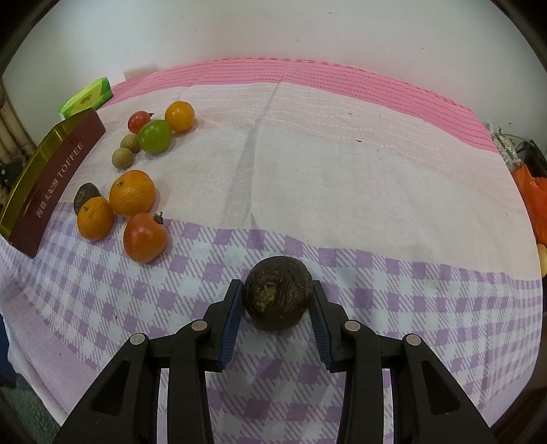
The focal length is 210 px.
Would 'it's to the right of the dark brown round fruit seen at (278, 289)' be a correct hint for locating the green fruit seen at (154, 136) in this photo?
No.
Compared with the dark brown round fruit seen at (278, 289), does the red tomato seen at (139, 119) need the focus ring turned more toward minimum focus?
No.
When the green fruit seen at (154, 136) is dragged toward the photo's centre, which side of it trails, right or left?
Left.
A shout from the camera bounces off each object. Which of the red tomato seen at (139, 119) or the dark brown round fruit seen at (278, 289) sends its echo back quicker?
The dark brown round fruit.
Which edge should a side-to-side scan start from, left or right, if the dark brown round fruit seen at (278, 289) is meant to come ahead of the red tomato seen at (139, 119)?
Right.
